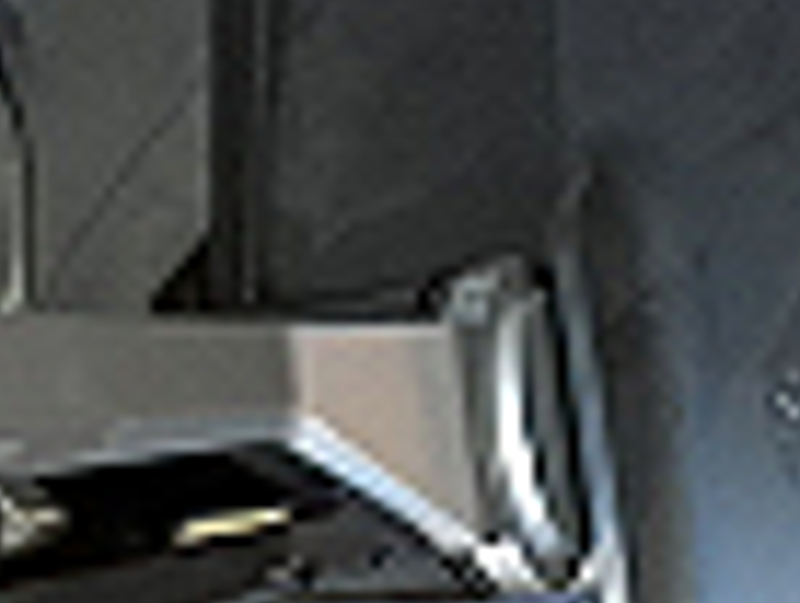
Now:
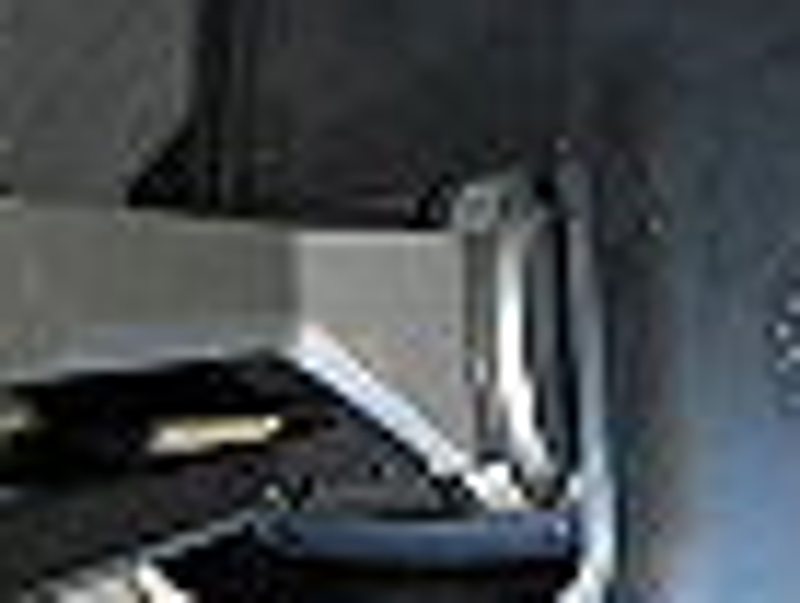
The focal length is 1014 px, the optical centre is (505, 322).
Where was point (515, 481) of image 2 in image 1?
[527, 560]
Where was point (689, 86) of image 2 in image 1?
[677, 171]
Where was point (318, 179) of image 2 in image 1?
[334, 281]
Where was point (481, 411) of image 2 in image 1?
[484, 489]
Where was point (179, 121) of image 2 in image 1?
[202, 232]
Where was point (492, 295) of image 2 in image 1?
[492, 378]
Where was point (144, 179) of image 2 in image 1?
[169, 287]
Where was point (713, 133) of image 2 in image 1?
[702, 213]
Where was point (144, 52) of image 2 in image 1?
[166, 172]
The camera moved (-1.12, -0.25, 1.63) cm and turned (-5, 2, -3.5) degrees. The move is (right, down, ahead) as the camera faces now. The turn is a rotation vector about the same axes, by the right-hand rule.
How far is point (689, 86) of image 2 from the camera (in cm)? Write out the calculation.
Match in image 1: (677, 171)
Lens distortion: small
Without the rotation = (677, 171) rotated by (5, -2, 3.5) degrees = (655, 90)
Parallax in x = 655 − 689 = -34 px
Pixels from centre = 655 − 505 = 150 px
Depth = (focal length × move right − pixels from centre × move ahead) / parallax = (1014 × (-1.12) − 150 × 1.63) / (-34) = (-1135.68 − 244.5) / (-34) = -1380.18 / (-34) = 40.6 cm
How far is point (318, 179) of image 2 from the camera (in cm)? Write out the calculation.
Match in image 1: (334, 281)
Lens distortion: small
Without the rotation = (334, 281) rotated by (5, -2, 3.5) degrees = (301, 180)
Parallax in x = 301 − 318 = -17 px
Pixels from centre = 301 − 505 = -204 px
Depth = (focal length × move right − pixels from centre × move ahead) / parallax = (1014 × (-1.12) − (-204) × 1.63) / (-17) = (-1135.68 − (-332.52)) / (-17) = -803.16 / (-17) = 47.2 cm
